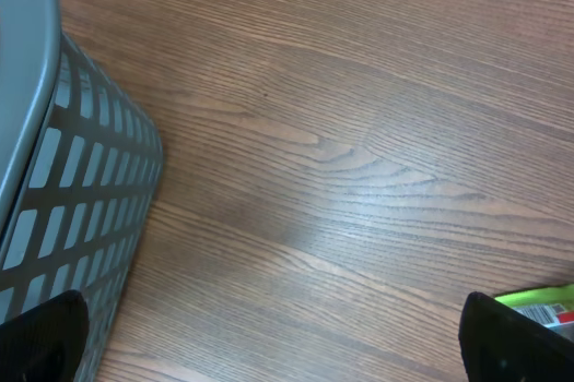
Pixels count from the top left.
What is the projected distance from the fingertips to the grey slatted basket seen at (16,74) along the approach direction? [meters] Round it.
0.06
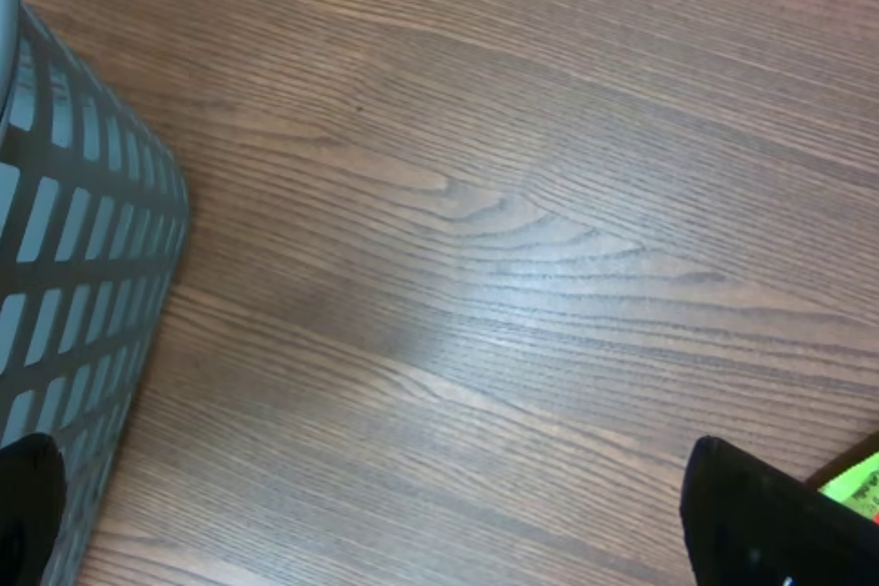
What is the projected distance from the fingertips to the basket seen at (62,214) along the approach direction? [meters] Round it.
0.11
